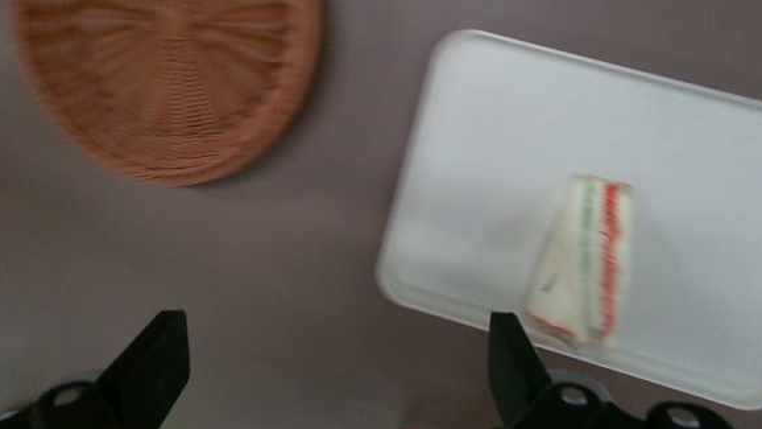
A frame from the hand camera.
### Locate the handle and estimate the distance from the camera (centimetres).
no handle in this image

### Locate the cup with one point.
not visible

### Where in the image can you see the cream tray?
(x=694, y=148)

### need width of the sandwich at (x=587, y=263)
7.8 cm

